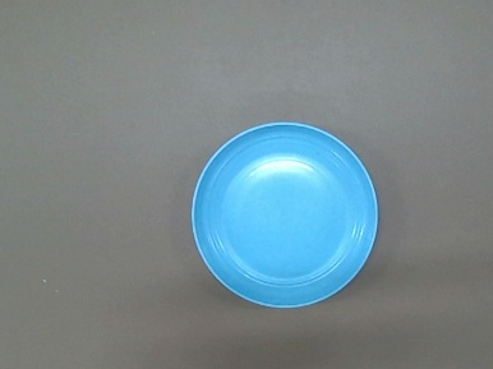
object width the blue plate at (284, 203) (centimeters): 19.7
